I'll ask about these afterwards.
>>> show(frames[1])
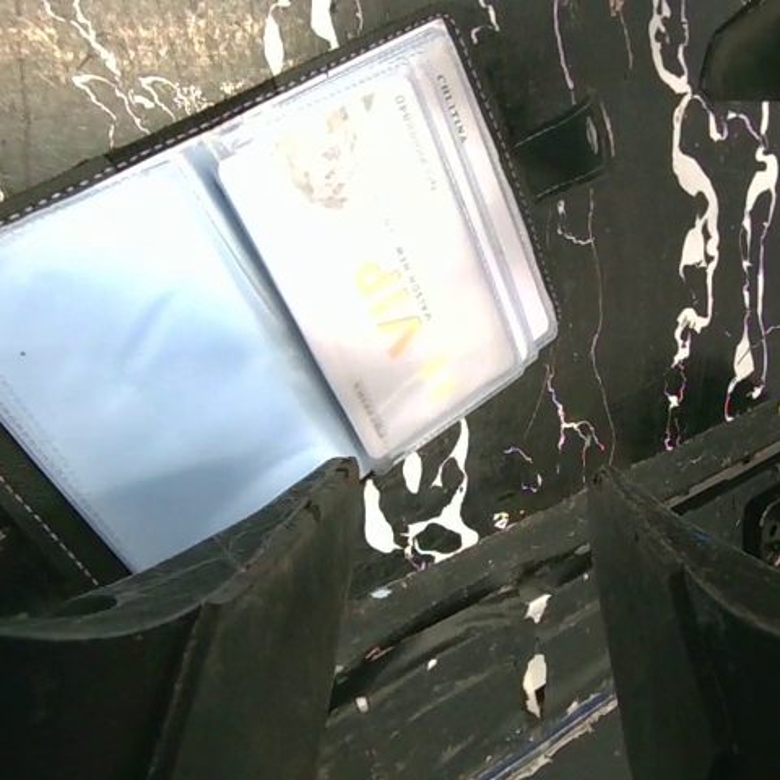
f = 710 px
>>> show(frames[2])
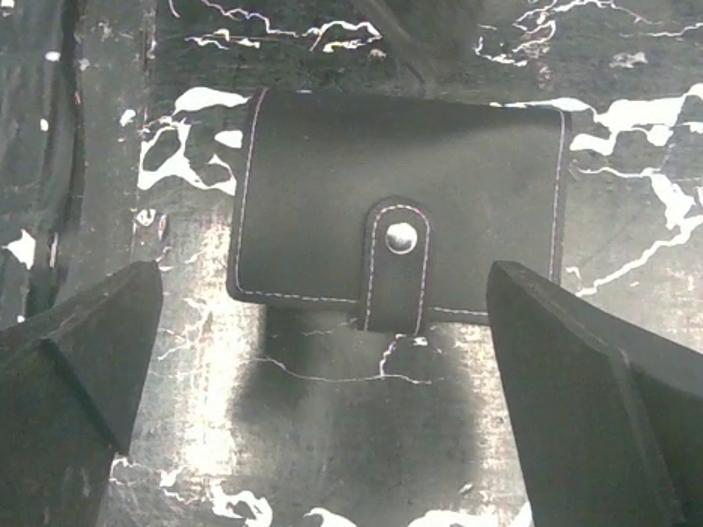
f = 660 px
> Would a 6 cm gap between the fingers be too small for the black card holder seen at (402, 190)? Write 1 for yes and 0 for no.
1
